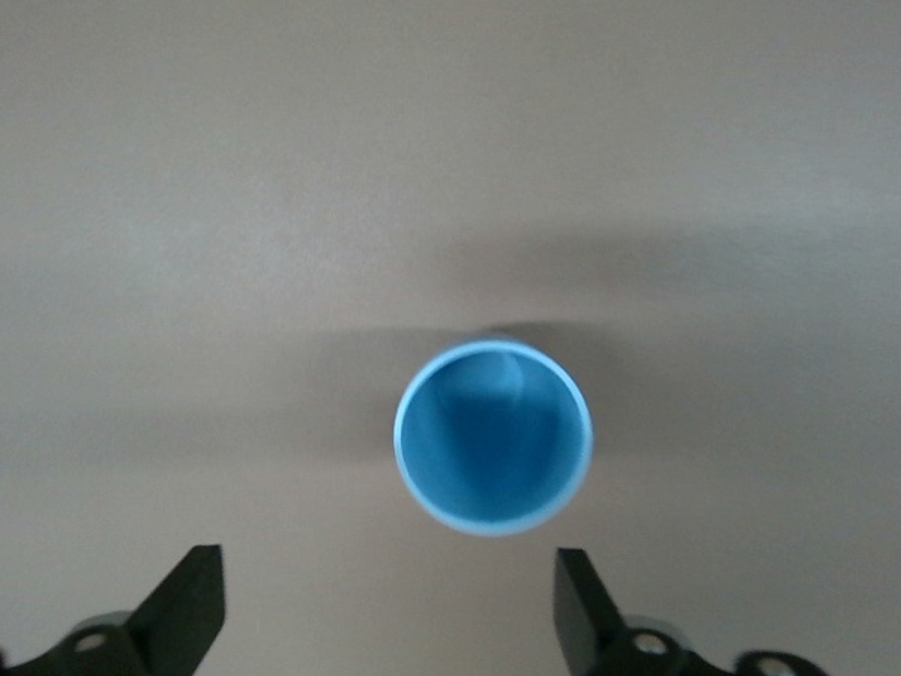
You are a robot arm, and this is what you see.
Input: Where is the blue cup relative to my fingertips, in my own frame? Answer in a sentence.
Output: To land the fingertips on the blue cup, translate the gripper 4.7 cm to the right, 1.5 cm up and 15.9 cm forward.
